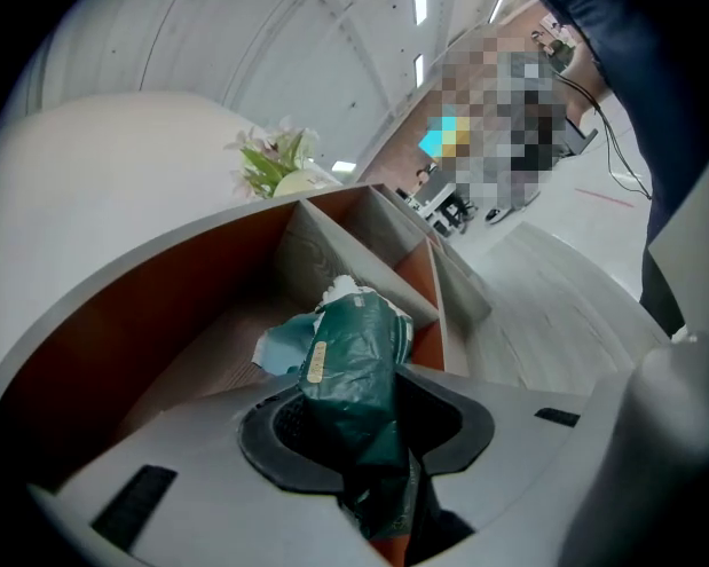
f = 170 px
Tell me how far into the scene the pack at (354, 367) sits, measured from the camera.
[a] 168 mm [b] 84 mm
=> b
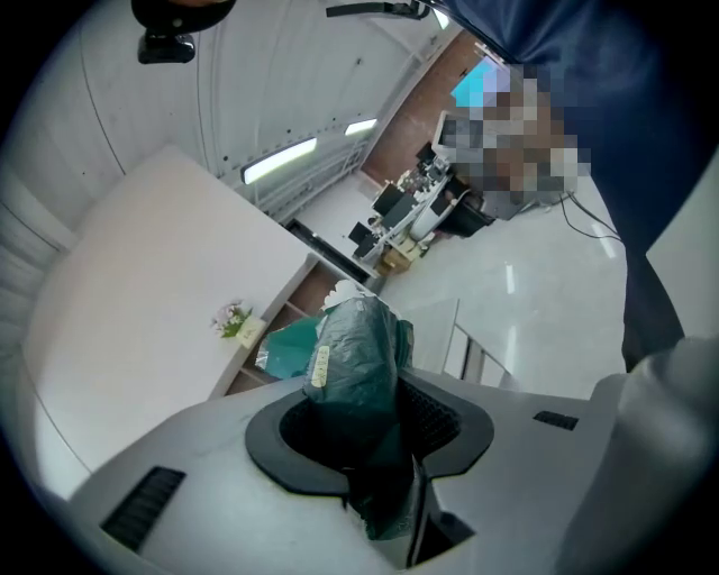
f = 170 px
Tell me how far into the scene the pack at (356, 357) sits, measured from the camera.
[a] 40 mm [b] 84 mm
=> b
